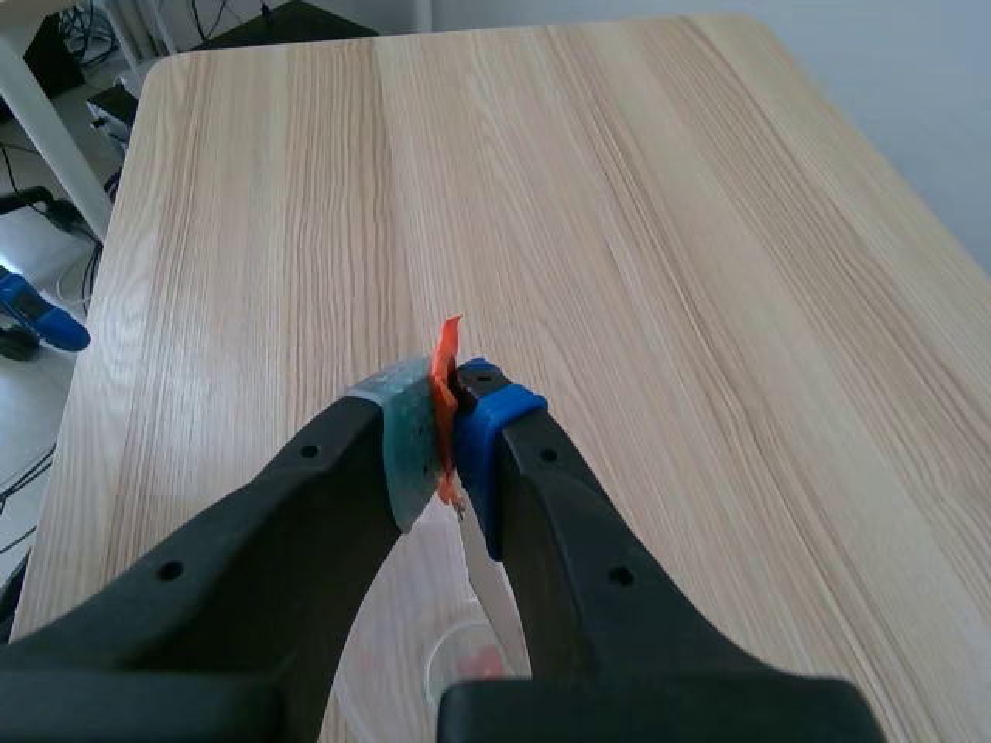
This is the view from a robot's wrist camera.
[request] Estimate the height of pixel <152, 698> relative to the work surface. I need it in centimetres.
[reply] 25.3 centimetres.
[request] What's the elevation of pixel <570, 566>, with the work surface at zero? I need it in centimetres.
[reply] 23.8 centimetres.
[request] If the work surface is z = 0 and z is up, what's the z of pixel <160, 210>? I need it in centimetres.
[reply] 0.0 centimetres.
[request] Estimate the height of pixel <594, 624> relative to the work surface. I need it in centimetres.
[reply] 24.3 centimetres.
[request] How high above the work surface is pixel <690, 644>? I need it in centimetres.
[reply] 24.4 centimetres.
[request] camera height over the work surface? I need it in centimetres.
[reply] 30.5 centimetres.
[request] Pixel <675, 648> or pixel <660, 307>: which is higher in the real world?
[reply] Pixel <675, 648>.
